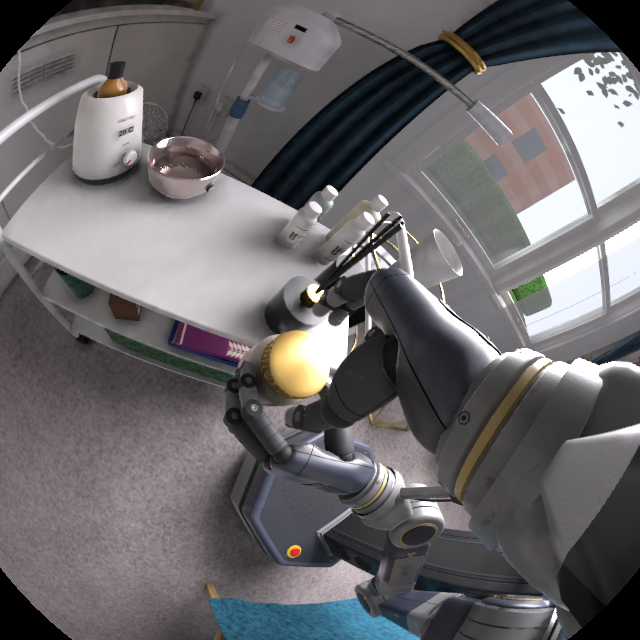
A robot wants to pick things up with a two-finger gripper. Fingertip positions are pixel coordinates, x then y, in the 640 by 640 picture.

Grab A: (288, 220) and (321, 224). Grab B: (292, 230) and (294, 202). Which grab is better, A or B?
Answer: A

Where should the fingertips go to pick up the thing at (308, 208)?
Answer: [[291, 209], [317, 230]]

